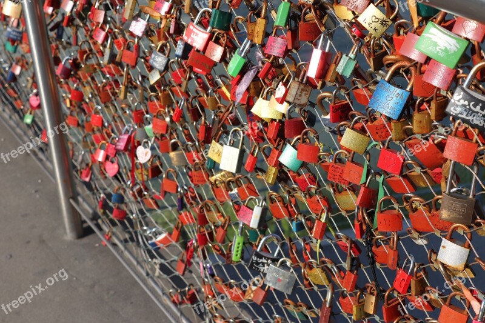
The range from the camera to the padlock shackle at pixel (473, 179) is 1.08 metres.
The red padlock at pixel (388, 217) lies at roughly 1.21 metres from the camera.
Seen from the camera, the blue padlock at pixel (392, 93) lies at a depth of 1.10 metres.
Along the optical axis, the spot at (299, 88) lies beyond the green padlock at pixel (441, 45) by 0.24 metres.
